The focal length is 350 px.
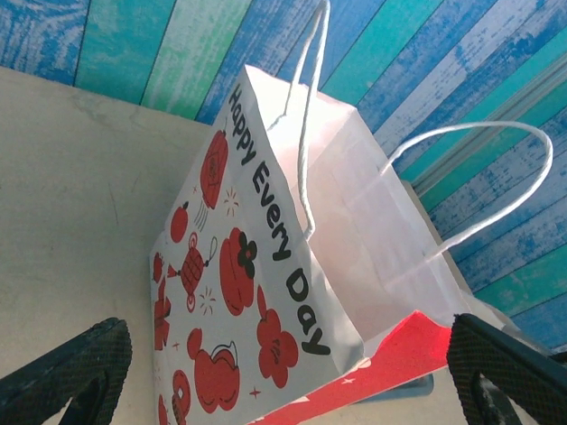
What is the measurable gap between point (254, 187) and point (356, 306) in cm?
13.2

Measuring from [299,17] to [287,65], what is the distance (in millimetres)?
80

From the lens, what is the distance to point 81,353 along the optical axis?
7.5 cm

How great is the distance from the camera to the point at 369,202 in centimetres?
28.3

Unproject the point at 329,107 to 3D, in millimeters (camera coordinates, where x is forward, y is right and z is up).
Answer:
(293, 38, 87)

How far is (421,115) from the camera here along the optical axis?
0.777m

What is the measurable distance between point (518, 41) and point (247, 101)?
2.319 feet

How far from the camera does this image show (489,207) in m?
0.836

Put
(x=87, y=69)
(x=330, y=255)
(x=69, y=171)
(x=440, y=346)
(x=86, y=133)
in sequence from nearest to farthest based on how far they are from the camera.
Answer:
1. (x=440, y=346)
2. (x=330, y=255)
3. (x=69, y=171)
4. (x=86, y=133)
5. (x=87, y=69)

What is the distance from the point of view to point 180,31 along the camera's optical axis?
505mm

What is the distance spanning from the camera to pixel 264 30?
538 mm

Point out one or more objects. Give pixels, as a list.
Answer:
- white cord handles (308, 104)

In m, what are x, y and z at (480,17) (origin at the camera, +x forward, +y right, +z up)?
(0.613, 0.349, 0.345)

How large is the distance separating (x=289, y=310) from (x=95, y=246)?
0.295 m

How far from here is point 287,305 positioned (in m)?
0.179

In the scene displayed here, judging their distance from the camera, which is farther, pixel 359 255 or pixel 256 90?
pixel 359 255

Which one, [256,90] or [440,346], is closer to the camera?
[440,346]

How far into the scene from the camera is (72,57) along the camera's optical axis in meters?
0.493
